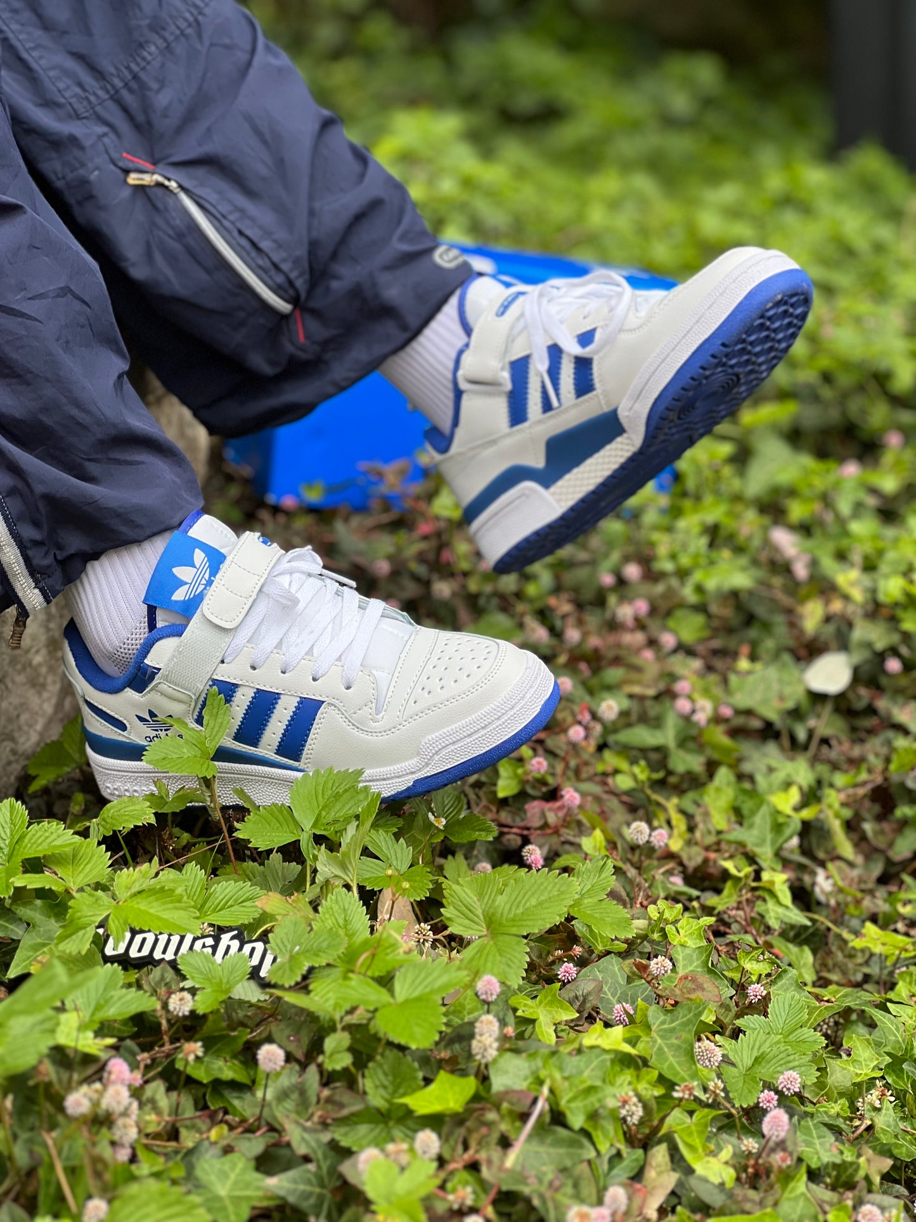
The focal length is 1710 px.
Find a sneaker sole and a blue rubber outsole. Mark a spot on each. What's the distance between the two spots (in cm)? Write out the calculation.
Sneaker sole: pixel (283, 777), depth ≈ 101.7 cm
Blue rubber outsole: pixel (414, 789), depth ≈ 100.6 cm
Gap across the image ≈ 7.8 cm
Depth gap = 101.7 − 100.6 = 1.1 cm
Straight-line distance = √(gap across the image² + depth gap²) = √(7.8² + 1.1²) = 7.9 cm
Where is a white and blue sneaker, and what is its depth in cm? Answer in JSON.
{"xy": [302, 678], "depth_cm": 100.3}
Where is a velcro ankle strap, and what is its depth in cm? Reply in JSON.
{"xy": [213, 627], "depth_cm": 99.0}
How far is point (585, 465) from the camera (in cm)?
113.5
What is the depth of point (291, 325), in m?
1.132
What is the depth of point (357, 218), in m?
1.138
